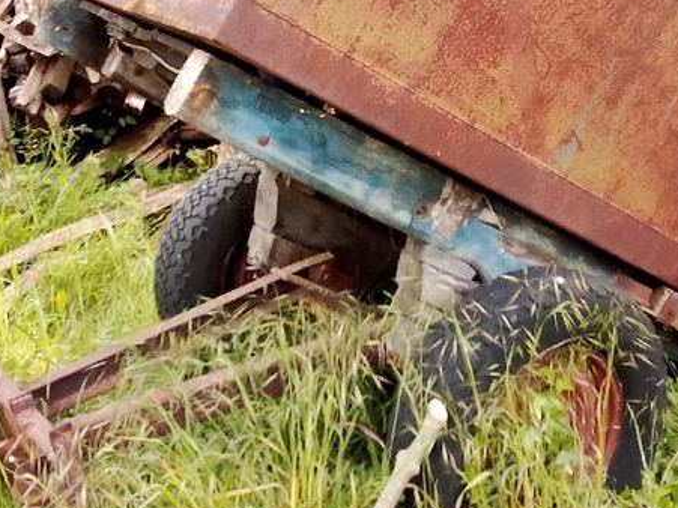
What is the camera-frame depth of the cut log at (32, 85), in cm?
550.8
